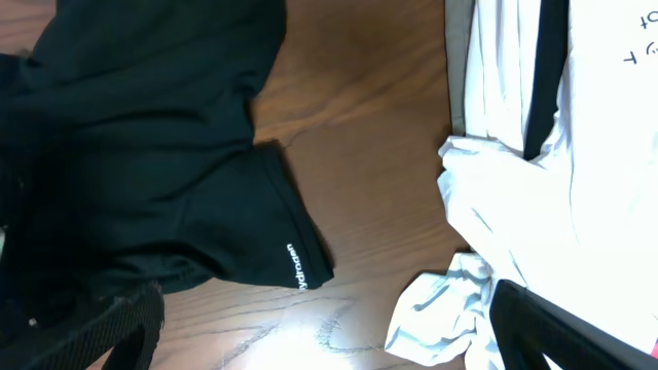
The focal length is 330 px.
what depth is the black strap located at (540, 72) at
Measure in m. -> Approximately 0.312m
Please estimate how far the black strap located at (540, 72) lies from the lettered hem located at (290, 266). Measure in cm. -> Approximately 30.3cm
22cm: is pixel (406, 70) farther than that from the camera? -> Yep
